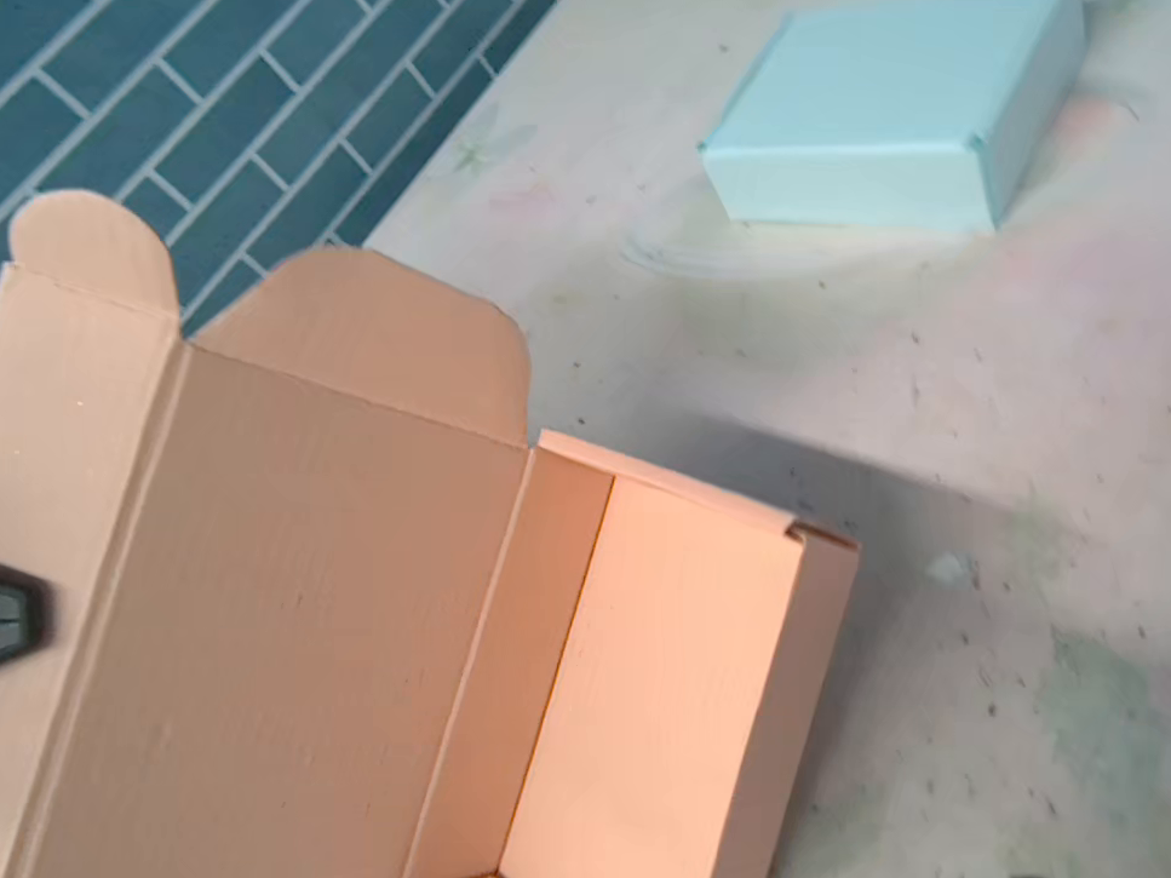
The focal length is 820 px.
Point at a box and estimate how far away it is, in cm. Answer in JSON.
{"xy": [445, 659], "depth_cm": 25.4}
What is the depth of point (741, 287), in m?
0.412
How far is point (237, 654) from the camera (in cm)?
21.7
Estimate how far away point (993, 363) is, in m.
0.316
